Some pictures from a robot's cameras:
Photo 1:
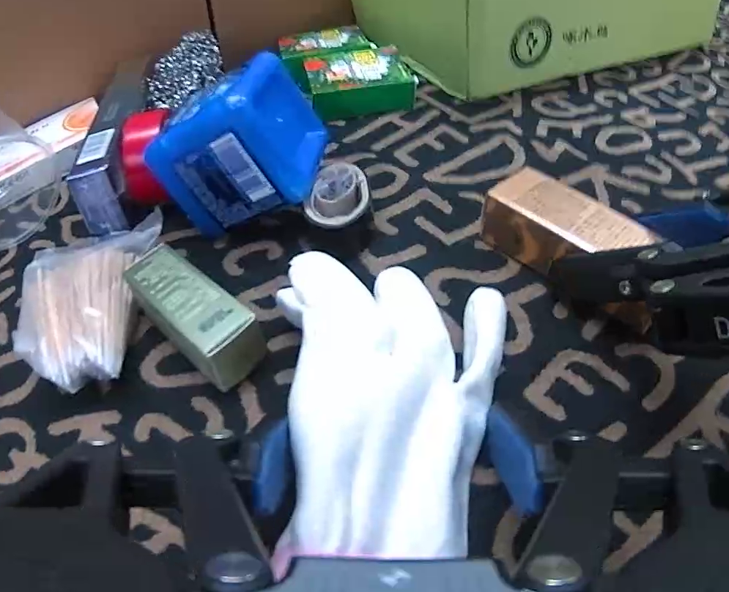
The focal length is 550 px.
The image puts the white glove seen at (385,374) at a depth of 14.6 cm.
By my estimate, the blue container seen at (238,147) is 19.8 cm from the camera.
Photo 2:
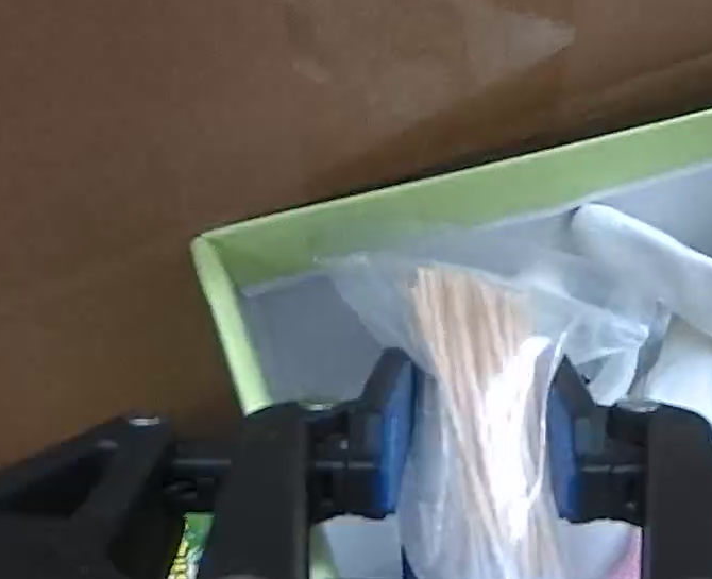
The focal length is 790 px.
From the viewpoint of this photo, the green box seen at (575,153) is 17.7 cm away.
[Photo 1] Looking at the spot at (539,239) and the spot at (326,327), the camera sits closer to the spot at (326,327).
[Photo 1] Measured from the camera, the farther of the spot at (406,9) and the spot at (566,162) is the spot at (406,9).
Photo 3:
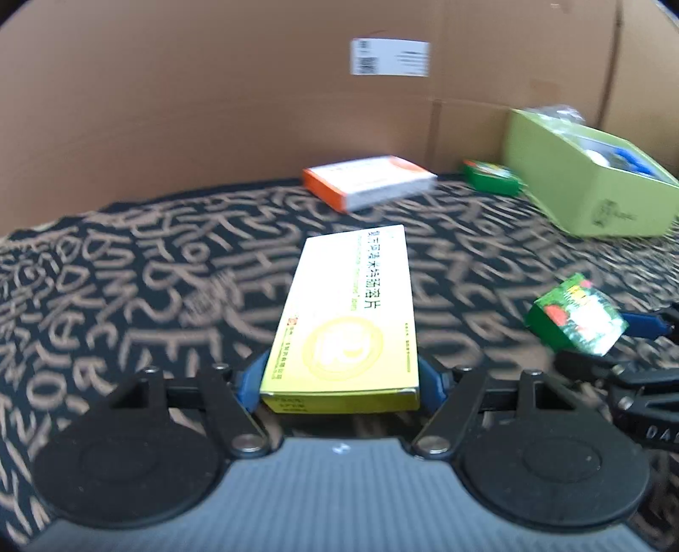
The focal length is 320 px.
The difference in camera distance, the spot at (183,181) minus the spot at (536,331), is 12.8 cm.
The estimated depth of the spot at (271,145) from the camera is 30.1 cm.
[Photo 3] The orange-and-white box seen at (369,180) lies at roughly 27.9 cm from the camera.
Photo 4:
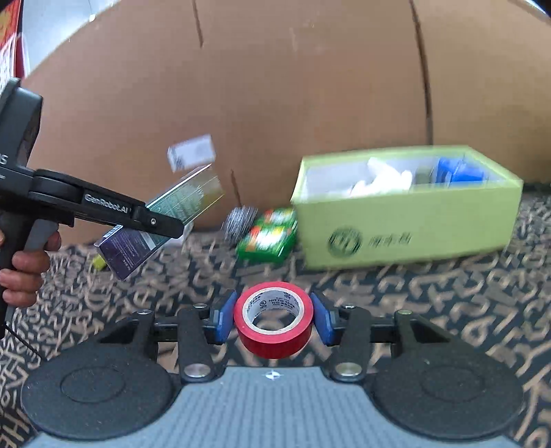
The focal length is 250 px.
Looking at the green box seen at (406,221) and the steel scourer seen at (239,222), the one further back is the steel scourer.
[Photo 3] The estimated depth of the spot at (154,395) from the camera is 7.4 cm.
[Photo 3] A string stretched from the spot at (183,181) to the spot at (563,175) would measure 40.4 cm.
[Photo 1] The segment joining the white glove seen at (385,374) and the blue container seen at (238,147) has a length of 10.7 cm.
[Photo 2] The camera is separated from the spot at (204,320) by 19.0 cm.
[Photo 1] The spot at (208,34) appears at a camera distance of 31.0 cm.
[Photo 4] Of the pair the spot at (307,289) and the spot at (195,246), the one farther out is the spot at (195,246).
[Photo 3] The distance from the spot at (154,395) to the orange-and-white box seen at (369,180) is 25.1 cm.
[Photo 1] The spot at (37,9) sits 26.3 cm from the camera.
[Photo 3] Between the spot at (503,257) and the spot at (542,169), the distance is 15.5 cm.
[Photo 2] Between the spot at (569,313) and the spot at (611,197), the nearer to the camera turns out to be the spot at (569,313).
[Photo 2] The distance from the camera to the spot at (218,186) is 16.1 cm.
